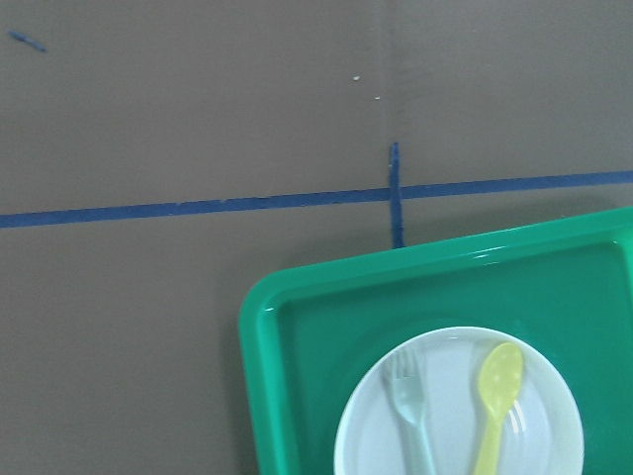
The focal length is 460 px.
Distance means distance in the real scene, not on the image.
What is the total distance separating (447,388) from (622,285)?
16.9 cm

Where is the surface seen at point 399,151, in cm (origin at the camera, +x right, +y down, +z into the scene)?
(6.5, -6.9, 36.1)

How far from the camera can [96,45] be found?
34.7 cm

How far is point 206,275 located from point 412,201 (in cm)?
17.0

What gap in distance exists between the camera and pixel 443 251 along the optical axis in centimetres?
32.8

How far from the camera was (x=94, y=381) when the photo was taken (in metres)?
0.340

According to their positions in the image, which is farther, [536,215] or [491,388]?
[536,215]

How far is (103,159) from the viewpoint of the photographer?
34.5 cm

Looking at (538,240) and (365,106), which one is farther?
(365,106)

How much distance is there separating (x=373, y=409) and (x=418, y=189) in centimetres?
17.1

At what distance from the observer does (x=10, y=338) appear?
336mm

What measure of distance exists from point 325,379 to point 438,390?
85mm

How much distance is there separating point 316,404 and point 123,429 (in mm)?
145

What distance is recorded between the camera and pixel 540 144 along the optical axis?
14.57 inches

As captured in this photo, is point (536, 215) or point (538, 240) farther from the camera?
point (536, 215)

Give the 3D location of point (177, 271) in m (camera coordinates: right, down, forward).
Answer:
(-0.105, 0.024, 0.346)

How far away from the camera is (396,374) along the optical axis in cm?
34.1

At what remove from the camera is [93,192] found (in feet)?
1.128

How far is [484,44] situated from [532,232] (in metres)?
0.158

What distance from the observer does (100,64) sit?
1.139 ft

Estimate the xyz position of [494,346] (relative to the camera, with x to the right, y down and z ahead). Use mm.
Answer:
(134, 81, 347)
